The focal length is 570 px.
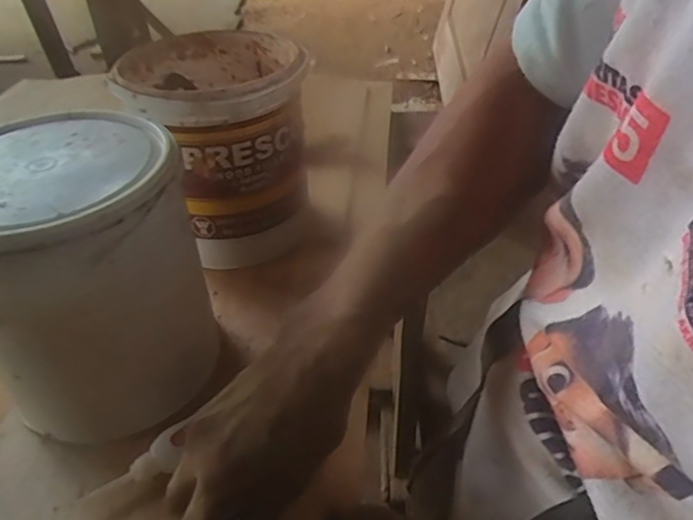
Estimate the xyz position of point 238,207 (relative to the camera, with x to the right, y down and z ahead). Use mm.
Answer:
(-106, -51, 547)

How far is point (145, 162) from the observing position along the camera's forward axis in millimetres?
367

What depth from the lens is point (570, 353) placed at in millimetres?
277

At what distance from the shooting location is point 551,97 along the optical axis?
13.58 inches

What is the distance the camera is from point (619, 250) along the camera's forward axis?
0.256 m

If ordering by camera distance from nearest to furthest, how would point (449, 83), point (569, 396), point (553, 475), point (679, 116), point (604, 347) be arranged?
point (679, 116) < point (604, 347) < point (569, 396) < point (553, 475) < point (449, 83)

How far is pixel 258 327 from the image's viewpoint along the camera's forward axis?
0.524 meters

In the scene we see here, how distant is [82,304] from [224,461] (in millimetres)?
136

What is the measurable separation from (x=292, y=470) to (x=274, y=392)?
0.158 ft

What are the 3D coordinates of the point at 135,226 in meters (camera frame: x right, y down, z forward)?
(-0.129, -0.020, 0.340)

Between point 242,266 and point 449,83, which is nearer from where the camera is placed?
point 242,266

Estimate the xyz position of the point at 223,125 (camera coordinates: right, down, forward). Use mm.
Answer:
(-107, -117, 487)

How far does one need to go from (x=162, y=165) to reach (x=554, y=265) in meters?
0.253

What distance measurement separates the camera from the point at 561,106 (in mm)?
346

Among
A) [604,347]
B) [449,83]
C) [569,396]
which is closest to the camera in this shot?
[604,347]

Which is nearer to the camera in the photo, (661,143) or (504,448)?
(661,143)

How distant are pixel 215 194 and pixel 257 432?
11.13 inches

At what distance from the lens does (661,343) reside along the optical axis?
0.663 feet

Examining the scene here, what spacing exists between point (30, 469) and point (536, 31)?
1.474 ft

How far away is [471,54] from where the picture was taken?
6.590ft

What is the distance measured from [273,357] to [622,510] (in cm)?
19.2

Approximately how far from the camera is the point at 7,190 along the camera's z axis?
0.347m

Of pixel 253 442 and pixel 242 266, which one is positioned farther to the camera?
pixel 242 266
